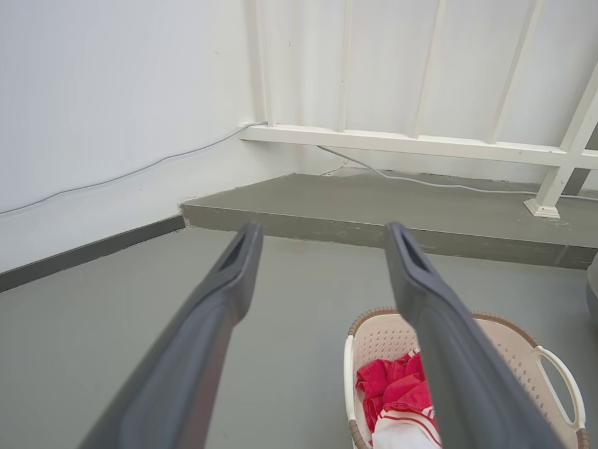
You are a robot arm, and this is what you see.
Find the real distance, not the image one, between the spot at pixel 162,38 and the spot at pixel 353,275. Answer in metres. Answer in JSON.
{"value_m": 0.664}
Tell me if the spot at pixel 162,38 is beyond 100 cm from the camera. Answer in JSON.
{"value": false}
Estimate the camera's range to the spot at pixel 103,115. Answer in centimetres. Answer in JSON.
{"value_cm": 63.3}
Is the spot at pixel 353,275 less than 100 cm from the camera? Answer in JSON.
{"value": true}
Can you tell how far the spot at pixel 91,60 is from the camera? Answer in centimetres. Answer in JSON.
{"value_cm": 57.2}
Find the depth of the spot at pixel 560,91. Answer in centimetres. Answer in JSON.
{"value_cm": 80.8}
